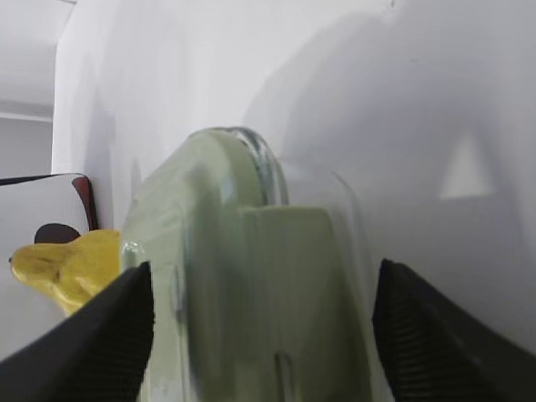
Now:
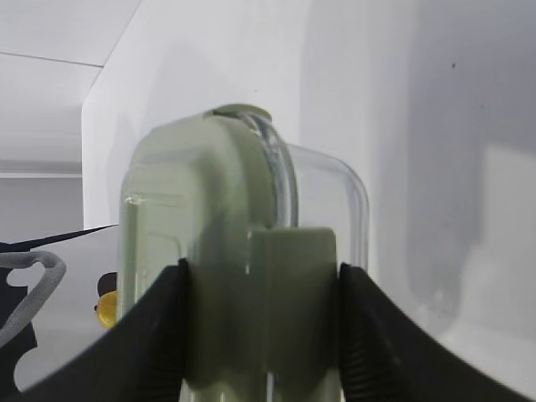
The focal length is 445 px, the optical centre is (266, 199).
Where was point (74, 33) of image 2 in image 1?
out of view
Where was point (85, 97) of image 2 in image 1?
[60, 36]
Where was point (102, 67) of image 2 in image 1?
[75, 4]
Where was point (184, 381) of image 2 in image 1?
on the gripper
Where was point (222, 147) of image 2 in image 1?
moved
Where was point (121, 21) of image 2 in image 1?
out of view
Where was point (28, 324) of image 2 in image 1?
out of view
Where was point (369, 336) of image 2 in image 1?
on the gripper
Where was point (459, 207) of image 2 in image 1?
[375, 190]
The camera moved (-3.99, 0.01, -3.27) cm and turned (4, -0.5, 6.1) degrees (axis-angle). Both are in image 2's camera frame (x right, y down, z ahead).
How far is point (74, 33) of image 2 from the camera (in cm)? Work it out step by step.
In image 1: out of view, so can't triangulate
Estimated depth ≈ 59.5 cm
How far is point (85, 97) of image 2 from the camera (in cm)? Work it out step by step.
In image 1: (60, 36)
Lens distortion: small
Without the rotation = (60, 36) rotated by (-4, 0.5, -6.1) degrees = (55, 93)
Parallax in x = 55 - 85 = -30 px
Pixels from centre = 55 - 266 = -211 px
Depth = (focal length · move right - pixels from centre · move ahead) / parallax = (445 · (-3.99) - (-211) · (-3.27)) / (-30) = (-1775.55 - 689.97) / (-30) = -2465.52 / (-30) = 82.2 cm
